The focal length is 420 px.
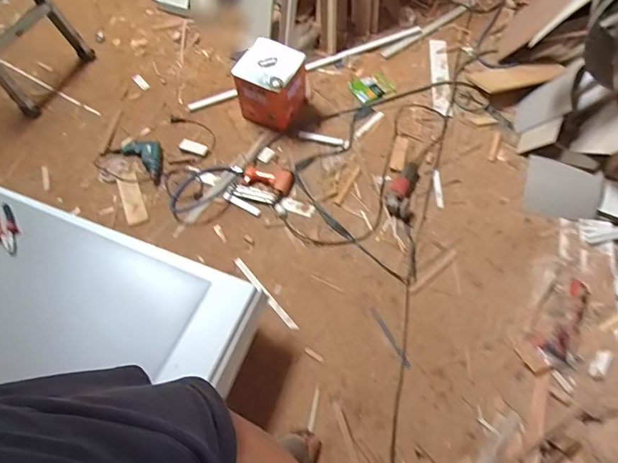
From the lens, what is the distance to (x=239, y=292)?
1216 millimetres

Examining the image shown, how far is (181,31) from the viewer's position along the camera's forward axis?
7.209ft

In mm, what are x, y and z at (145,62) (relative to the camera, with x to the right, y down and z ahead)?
(-852, -881, 2194)

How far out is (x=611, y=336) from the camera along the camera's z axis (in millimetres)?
1294

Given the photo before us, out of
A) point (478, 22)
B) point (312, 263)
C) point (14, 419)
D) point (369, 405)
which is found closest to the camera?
point (14, 419)

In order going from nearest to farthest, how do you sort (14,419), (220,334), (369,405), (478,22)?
(14,419) → (220,334) → (369,405) → (478,22)

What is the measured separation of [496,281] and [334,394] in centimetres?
69.1

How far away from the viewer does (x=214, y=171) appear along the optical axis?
5.878 feet

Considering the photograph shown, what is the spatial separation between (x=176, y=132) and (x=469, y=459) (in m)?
1.64

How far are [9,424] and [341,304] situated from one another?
51.56 inches

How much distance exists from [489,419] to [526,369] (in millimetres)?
198

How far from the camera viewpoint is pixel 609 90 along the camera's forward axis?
5.238ft

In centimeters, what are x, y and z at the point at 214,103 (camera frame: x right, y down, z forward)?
(-43.4, -59.1, 194.7)

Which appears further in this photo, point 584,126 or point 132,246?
point 584,126

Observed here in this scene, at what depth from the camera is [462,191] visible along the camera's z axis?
5.552ft

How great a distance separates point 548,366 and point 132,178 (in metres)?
1.67

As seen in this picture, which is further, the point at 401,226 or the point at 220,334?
the point at 401,226

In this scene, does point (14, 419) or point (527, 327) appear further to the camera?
point (527, 327)

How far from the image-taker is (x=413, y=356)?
1.39 m

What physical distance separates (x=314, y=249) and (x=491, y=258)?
0.64 meters

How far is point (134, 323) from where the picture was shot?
1322 mm

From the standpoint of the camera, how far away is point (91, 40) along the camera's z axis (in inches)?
86.14

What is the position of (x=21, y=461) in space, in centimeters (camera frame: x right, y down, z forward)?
(-13.6, 10.9, 19.8)
